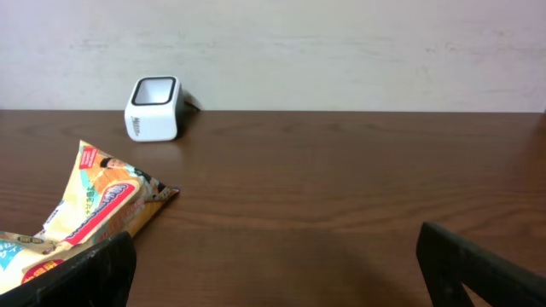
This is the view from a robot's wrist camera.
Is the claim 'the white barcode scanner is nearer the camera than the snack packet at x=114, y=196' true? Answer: no
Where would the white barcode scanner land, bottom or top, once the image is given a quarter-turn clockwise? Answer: top
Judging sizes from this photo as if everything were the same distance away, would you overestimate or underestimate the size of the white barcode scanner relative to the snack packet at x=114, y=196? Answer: underestimate
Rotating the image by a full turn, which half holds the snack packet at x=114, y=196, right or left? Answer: left
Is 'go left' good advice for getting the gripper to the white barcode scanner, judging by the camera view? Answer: yes
